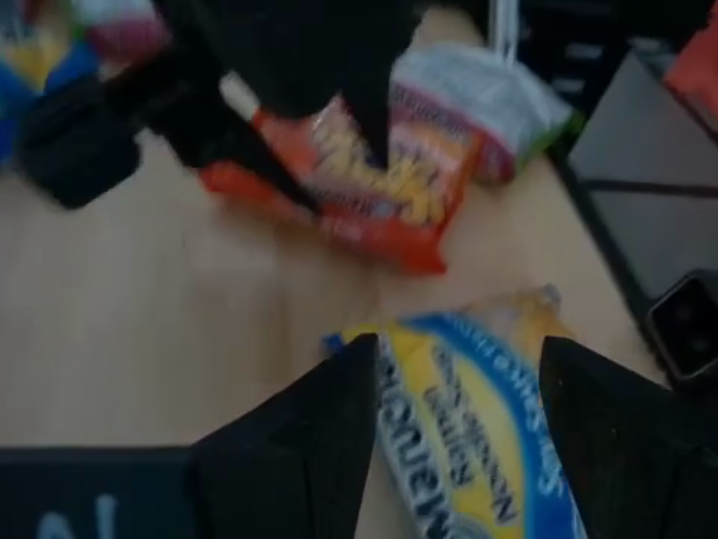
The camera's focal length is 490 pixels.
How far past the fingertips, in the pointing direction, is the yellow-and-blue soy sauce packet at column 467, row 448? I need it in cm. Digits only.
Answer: 5.1
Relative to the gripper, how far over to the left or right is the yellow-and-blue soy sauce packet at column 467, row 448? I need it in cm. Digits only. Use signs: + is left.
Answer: -0.7
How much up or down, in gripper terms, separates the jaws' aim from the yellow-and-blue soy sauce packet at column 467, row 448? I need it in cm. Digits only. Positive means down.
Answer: +6.7
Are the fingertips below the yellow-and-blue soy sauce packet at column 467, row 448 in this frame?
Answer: no
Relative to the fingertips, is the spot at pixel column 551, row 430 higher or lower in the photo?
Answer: lower
